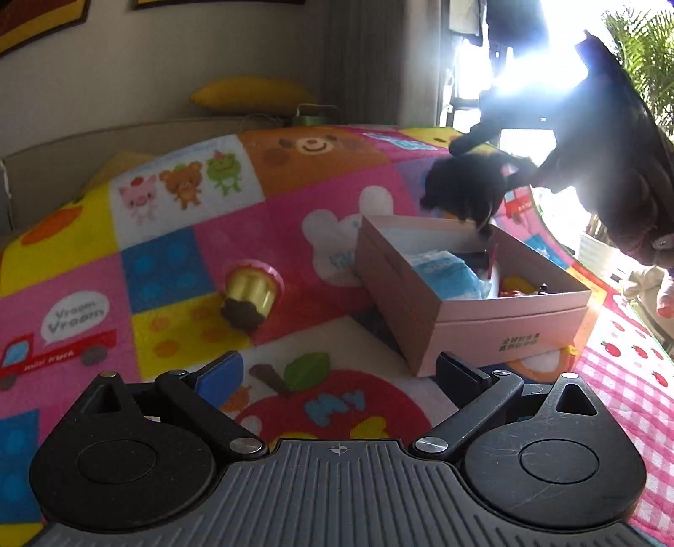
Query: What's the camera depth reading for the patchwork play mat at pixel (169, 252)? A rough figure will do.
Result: ~32 centimetres.
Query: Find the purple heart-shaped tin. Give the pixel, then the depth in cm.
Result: I don't see a purple heart-shaped tin.
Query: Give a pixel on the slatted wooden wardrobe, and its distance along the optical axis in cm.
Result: I don't see a slatted wooden wardrobe.
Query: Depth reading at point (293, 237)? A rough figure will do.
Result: ~38 centimetres.
